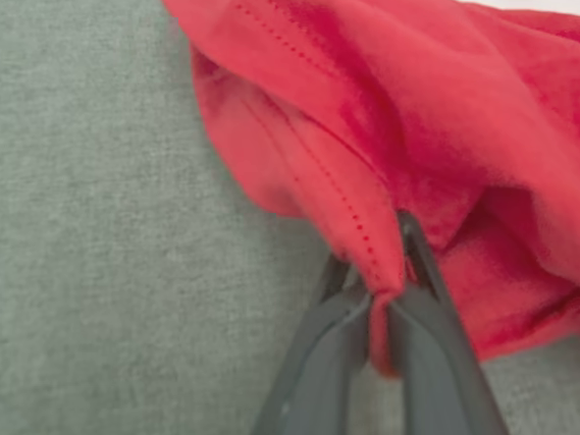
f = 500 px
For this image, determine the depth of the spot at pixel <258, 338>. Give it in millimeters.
Approximately 111 mm.

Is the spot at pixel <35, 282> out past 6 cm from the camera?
Yep.

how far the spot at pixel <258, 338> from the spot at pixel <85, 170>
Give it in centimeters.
The distance is about 6.2 cm.

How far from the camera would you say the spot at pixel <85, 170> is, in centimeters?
The spot at pixel <85, 170> sits about 13.2 cm away.

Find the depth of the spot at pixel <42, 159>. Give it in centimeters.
13.3 cm, roughly.

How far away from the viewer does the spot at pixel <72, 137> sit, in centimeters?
About 13.8 cm from the camera.

